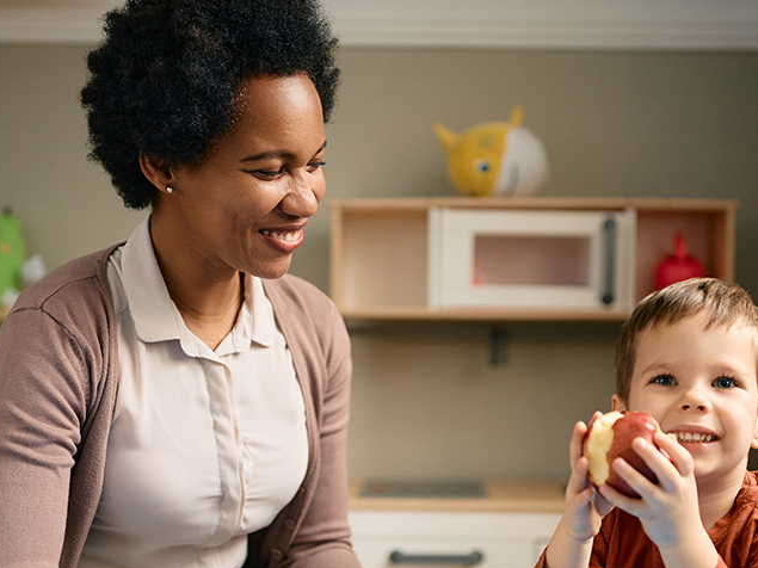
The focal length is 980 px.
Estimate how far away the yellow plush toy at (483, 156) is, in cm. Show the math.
Opposite edges: (445, 152), (546, 152)
Actual size ≈ 28.8 cm
Size in pixels = 546 - 445 = 101 px
Distance = focal length × actual size / size in pixels = 980 × 28.8 / 101 = 279.4 cm
